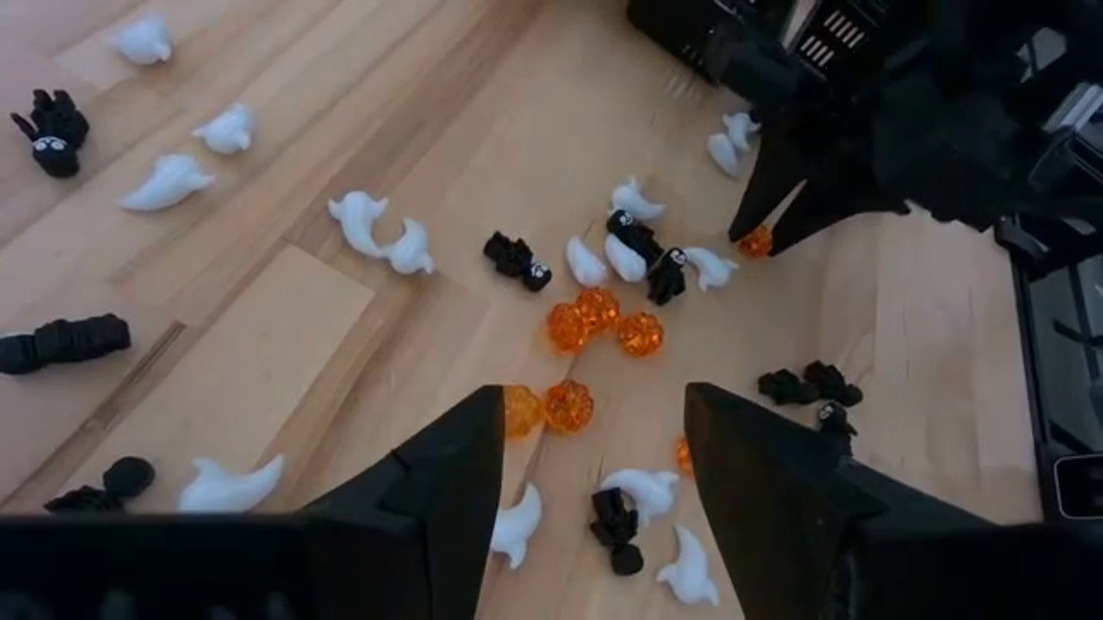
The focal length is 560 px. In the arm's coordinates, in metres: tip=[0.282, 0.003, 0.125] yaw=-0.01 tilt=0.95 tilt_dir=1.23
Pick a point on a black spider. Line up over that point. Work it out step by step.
Black spider: pixel (59, 130)
Where the gripper would land: (443, 524)
Gap right in the image ~ -0.164 m
Gap up in the image ~ 0.126 m
Image right, in the arm's axes = (cos(yaw), sin(yaw)) = (cos(-0.01), sin(-0.01)) = (1.000, -0.010)
Image up, in the arm's axes = (-sin(yaw), cos(yaw)) = (0.010, 1.000)
Move = gap right * image right + gap up * image up = -0.164 * (1.000, -0.010) + 0.126 * (0.010, 1.000) = (-0.163, 0.128) m
Goal = tip + move = (0.282, 0.003) + (-0.163, 0.128) = (0.119, 0.131) m
Length of the move = sqrt((-0.163)**2 + 0.128**2) = 0.207 m
Lined up before moving (within 0.02 m)? 0.207 >= 0.02, so no
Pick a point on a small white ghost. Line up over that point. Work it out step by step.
Small white ghost: pixel (178, 179)
Where the gripper would land: (443, 524)
Gap right in the image ~ -0.123 m
Gap up in the image ~ 0.118 m
Image right, in the arm's axes = (cos(yaw), sin(yaw)) = (cos(-0.01), sin(-0.01)) = (1.000, -0.010)
Image up, in the arm's axes = (-sin(yaw), cos(yaw)) = (0.010, 1.000)
Move = gap right * image right + gap up * image up = -0.123 * (1.000, -0.010) + 0.118 * (0.010, 1.000) = (-0.122, 0.119) m
Goal = tip + move = (0.282, 0.003) + (-0.122, 0.119) = (0.160, 0.122) m
Length of the move = sqrt((-0.122)**2 + 0.119**2) = 0.170 m
Lined up before moving (within 0.02 m)? 0.170 >= 0.02, so no
